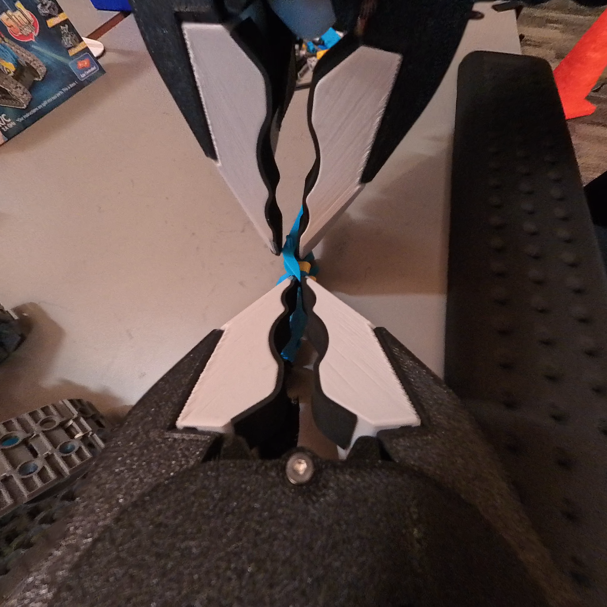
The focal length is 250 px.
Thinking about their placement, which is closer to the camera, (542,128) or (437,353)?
(437,353)

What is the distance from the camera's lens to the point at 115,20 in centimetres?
39.3

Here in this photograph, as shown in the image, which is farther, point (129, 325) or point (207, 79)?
point (129, 325)

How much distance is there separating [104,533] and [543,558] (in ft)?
0.25

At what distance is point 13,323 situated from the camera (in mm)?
165

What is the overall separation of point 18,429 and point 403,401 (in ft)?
0.52

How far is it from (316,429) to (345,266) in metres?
0.12

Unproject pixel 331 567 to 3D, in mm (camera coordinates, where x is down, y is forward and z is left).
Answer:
(41, 40, -4)

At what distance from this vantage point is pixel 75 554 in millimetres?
43

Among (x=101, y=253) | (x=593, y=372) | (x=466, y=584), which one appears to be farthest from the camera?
(x=101, y=253)

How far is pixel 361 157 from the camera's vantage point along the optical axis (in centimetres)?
9.7

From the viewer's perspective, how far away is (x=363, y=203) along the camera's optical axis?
9.01 inches

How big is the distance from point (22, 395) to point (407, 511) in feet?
0.75

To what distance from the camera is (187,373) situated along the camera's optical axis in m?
0.08

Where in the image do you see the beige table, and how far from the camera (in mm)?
(131,229), 218 mm

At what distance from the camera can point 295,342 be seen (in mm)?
157

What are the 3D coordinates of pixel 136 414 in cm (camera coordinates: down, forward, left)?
(2.9, 6.5, 4.3)

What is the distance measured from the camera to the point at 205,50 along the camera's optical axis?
0.08 metres
